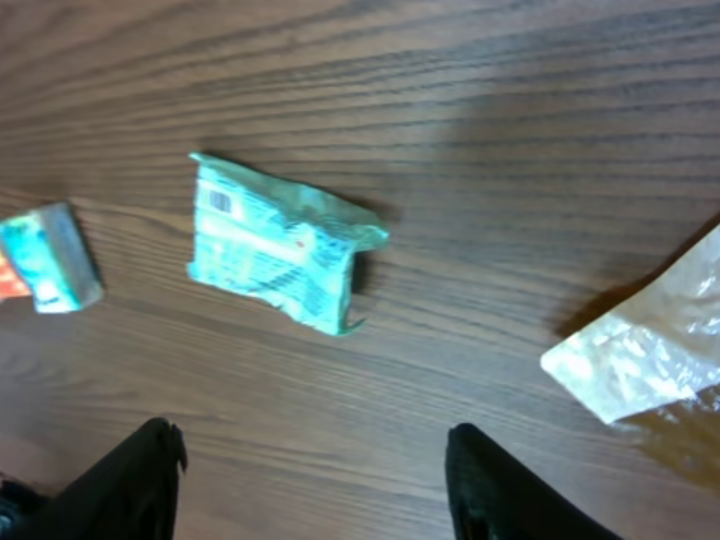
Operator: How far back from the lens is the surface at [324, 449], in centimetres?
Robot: 34.1cm
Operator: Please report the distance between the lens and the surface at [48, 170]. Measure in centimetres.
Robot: 31.9cm
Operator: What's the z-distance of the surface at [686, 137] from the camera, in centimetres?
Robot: 20.3cm
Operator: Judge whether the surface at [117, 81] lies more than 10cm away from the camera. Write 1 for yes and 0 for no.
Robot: 1
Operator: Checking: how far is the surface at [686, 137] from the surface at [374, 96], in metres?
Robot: 0.131m
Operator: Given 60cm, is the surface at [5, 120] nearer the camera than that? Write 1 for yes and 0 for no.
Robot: 1
